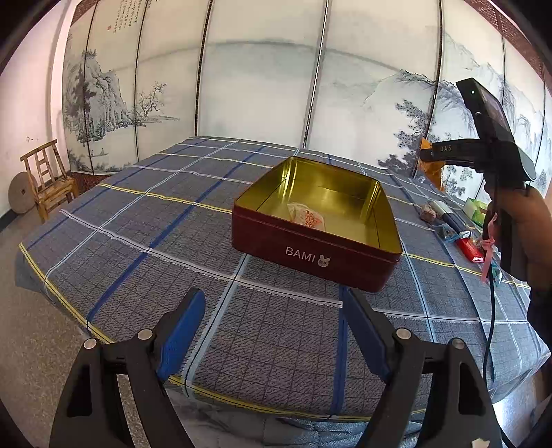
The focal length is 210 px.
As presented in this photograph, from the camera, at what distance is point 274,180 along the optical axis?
1.080 feet

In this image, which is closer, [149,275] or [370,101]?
[149,275]

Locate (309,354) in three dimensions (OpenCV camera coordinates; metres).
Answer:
(0.027, 0.091, 0.141)

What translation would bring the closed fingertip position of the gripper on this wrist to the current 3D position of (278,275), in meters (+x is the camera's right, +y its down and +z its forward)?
(0.004, 0.006, 0.075)

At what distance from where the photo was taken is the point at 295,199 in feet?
1.14

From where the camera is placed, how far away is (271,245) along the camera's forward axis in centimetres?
20.7

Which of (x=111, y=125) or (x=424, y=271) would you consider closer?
(x=424, y=271)

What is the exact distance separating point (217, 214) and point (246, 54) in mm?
782

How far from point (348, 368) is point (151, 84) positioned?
1.30 metres

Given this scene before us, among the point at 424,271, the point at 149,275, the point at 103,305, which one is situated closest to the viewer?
the point at 103,305

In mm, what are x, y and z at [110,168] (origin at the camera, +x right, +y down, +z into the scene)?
(-1149, -457, 1103)

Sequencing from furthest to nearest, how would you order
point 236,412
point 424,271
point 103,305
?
point 424,271
point 103,305
point 236,412

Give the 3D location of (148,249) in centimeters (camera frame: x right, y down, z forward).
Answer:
(-13.9, 1.7, 20.5)

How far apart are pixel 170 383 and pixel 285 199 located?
0.30 meters

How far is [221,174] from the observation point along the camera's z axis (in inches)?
15.58

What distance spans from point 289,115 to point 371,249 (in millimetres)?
762

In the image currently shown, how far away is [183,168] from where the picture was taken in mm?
411

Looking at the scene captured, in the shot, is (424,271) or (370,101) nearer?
(424,271)

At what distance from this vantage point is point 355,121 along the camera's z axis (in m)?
0.71

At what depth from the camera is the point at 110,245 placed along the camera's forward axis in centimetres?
19.6

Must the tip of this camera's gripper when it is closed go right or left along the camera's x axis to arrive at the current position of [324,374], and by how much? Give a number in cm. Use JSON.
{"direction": "right", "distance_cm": 3.6}

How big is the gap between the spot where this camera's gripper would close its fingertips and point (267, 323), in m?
0.05

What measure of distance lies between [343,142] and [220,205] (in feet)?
2.24

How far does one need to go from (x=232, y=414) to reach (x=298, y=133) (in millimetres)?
882

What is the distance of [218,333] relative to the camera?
0.15 metres

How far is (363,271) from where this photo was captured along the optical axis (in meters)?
0.19

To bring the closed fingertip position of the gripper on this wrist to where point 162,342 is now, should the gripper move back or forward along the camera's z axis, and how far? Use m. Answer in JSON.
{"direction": "back", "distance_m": 0.067}
